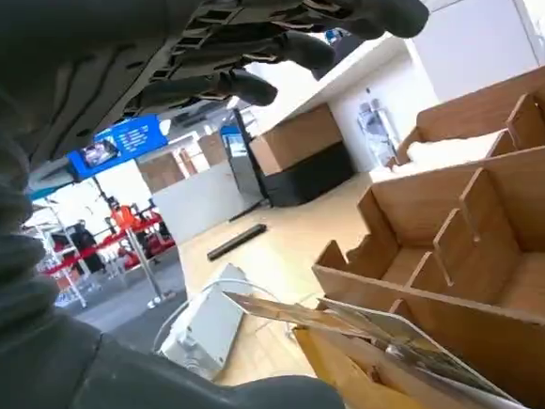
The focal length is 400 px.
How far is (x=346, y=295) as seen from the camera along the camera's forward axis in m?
0.232

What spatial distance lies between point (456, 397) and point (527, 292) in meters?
0.081

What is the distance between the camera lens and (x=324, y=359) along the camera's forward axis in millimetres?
242

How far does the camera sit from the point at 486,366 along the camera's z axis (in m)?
0.140

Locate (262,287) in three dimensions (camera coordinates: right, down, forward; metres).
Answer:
(-0.011, 0.114, 0.561)

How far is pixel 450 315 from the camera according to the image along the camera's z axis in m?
0.145

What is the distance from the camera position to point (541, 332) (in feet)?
0.357

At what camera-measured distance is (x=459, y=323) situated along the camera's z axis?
0.468 ft

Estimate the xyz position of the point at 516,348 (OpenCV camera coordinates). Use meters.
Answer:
(0.080, 0.047, 0.122)

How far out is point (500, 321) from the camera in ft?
0.398

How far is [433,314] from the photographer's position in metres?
0.155

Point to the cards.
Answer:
[370,338]
